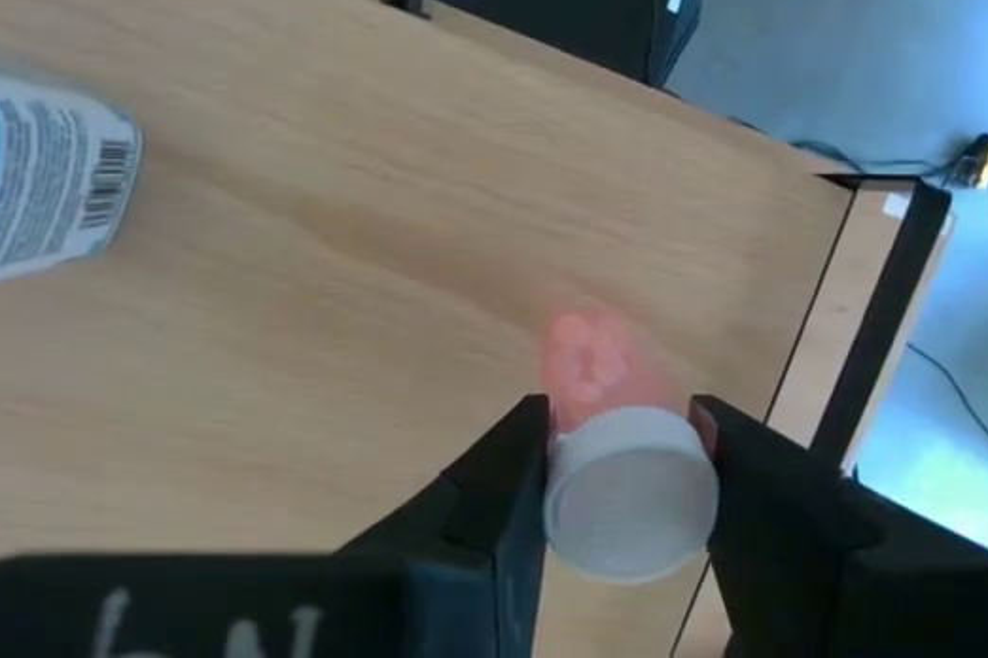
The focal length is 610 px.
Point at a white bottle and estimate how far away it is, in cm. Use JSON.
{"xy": [33, 148], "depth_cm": 9.8}
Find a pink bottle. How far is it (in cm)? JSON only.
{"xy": [606, 449], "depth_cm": 8.1}
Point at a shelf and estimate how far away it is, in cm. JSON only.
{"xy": [334, 261], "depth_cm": 15.3}
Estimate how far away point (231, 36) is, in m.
0.138
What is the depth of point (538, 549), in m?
0.087
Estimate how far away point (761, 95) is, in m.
1.126
